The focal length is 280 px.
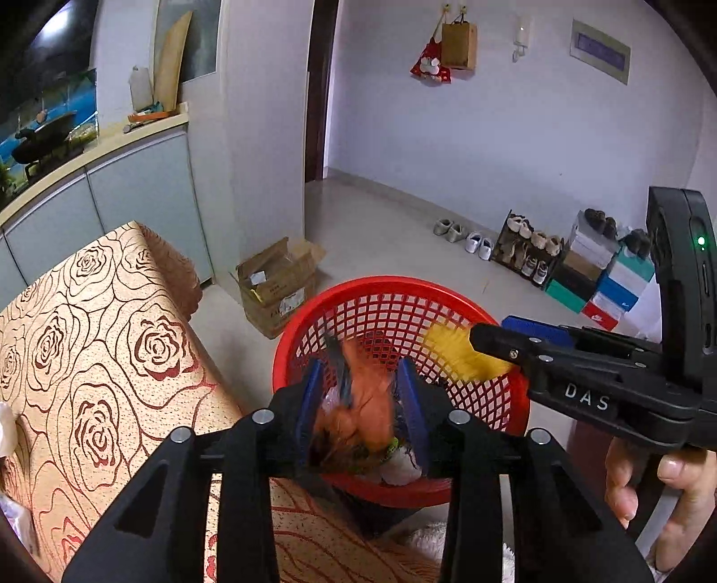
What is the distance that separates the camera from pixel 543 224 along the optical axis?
1.407 meters

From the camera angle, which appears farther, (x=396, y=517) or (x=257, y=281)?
(x=257, y=281)

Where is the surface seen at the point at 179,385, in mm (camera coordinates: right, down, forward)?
(-125, 61, 157)

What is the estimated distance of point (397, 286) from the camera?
268 millimetres

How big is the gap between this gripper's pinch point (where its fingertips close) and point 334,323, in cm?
13.3

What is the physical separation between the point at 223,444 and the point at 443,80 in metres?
1.878

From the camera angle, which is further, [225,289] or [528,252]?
[528,252]

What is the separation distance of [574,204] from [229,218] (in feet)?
5.840

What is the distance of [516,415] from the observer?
0.578ft

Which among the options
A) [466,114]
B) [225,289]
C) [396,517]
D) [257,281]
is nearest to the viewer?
[396,517]

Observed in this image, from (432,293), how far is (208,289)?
116.6 centimetres

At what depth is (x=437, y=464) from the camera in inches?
2.49

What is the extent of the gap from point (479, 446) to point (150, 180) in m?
1.038

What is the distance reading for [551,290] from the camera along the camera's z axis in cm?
134.9

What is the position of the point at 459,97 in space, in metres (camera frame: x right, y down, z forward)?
(0.618, -1.230, 1.285)

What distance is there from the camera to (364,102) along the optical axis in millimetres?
1654

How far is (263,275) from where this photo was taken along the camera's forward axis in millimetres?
965

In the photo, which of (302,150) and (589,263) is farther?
(589,263)

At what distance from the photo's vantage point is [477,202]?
1.633 meters

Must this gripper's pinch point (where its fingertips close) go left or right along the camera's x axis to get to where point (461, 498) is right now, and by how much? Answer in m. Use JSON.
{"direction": "right", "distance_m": 0.023}

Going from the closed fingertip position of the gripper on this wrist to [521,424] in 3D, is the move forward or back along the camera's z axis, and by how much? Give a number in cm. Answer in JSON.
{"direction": "forward", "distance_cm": 3.5}

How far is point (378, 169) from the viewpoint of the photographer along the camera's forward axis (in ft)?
6.387

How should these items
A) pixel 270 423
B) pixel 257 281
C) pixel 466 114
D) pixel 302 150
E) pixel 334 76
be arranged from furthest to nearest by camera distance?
pixel 334 76 → pixel 466 114 → pixel 257 281 → pixel 302 150 → pixel 270 423

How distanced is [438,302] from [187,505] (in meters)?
0.259

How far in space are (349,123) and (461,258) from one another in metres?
1.342

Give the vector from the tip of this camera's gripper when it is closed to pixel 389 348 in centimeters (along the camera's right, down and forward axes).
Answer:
(3.6, 2.2, 18.0)

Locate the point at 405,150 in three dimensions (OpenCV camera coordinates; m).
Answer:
(0.331, -1.034, 1.725)
